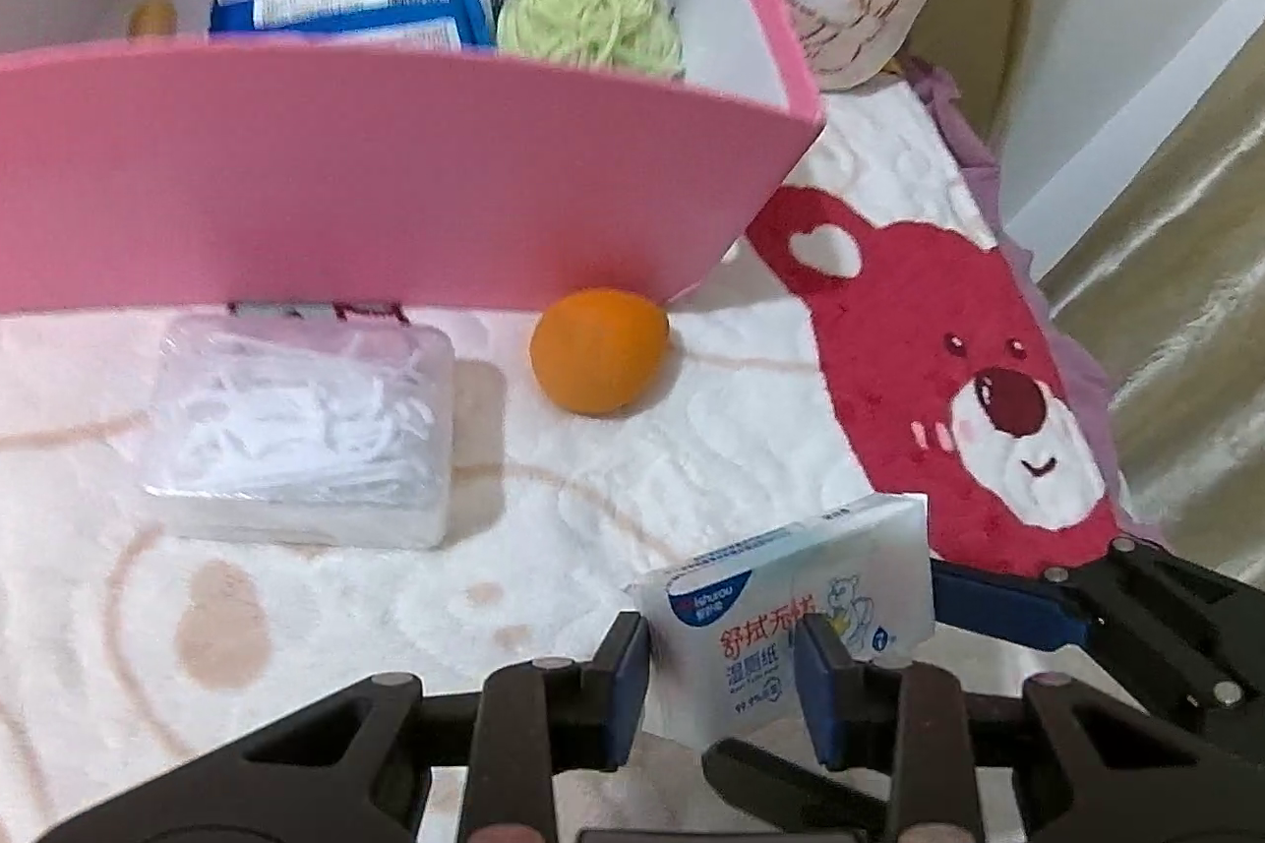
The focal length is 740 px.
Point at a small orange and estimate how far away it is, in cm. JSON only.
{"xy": [597, 347], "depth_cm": 22.4}
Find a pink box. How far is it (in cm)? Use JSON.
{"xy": [580, 187], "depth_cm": 19.8}
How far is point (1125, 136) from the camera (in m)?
0.744
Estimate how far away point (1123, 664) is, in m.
0.161
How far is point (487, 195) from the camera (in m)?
0.192
